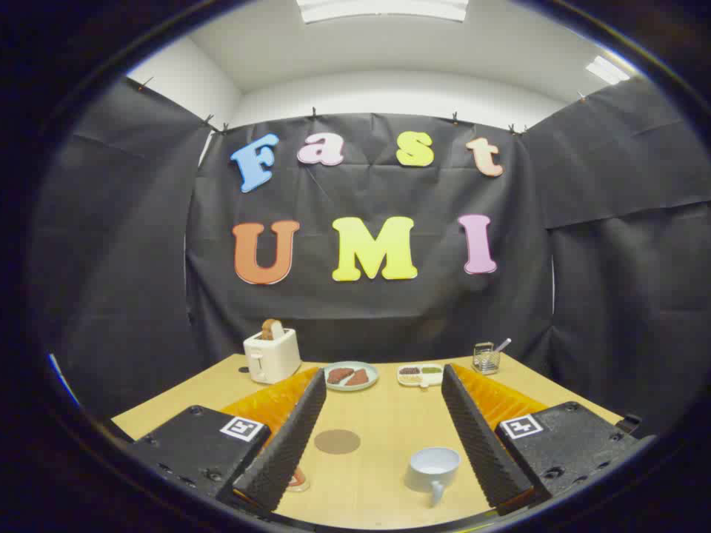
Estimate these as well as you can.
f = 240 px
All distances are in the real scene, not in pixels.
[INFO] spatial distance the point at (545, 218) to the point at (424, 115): 897 millimeters
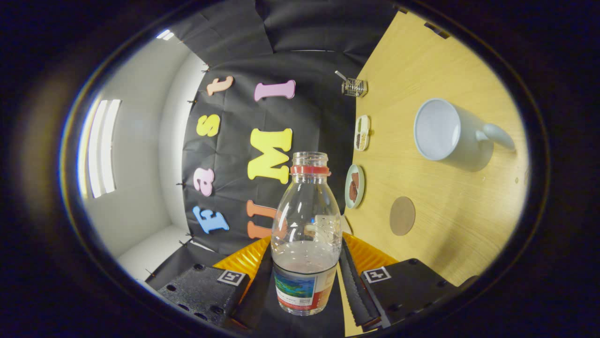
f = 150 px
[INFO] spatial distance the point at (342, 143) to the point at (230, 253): 1230 millimeters
